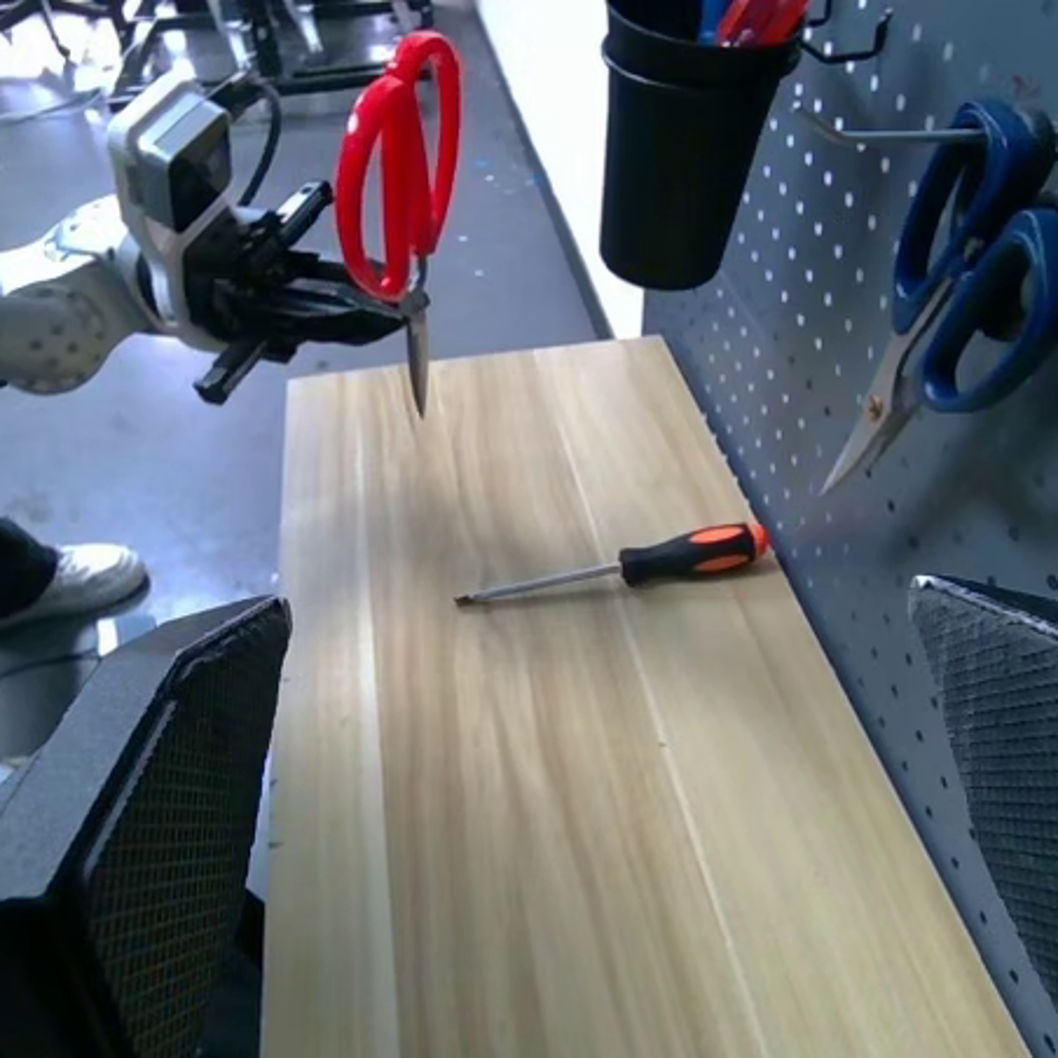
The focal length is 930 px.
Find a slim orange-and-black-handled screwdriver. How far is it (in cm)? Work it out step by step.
Pixel: (710, 551)
Edges: (457, 602), (767, 540)
Apparent span = √((767 - 457)² + (602 - 540)²) = 316 px
Physical span ≈ 17.9 cm
Depth = focal length × physical span / apparent span = 930 × 17.9 / 316 = 52.7 cm
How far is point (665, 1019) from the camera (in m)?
0.353
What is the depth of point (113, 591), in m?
1.397
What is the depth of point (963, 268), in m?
0.264
